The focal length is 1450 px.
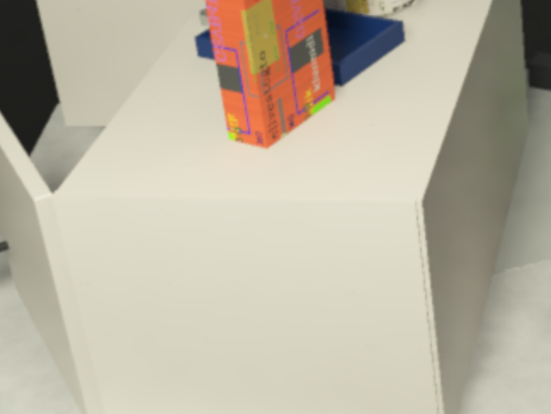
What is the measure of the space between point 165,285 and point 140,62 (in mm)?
550

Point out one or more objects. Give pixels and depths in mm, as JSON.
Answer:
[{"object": "box", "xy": [266, 14], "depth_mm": 1018}]

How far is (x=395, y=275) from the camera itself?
993 mm

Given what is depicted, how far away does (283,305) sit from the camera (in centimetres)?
103.3

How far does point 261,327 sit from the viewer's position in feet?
3.440

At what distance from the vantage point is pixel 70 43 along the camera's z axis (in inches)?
61.68

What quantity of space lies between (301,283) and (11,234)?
33.1cm

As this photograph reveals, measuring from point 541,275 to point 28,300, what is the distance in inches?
17.54

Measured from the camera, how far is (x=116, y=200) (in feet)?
3.358

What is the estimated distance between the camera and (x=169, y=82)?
117.7 cm

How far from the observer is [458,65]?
3.709ft

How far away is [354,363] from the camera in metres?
1.043

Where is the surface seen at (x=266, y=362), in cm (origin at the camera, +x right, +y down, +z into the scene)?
(-0.7, 11.2, 106.4)

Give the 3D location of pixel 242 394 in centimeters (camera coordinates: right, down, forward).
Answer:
(-2.4, 13.8, 108.6)
